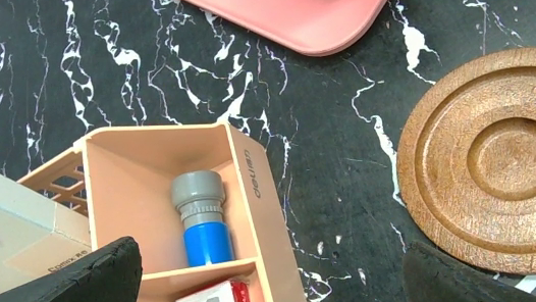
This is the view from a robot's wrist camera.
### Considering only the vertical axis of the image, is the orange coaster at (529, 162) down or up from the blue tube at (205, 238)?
Up

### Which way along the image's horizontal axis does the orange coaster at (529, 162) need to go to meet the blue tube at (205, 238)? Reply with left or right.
Left

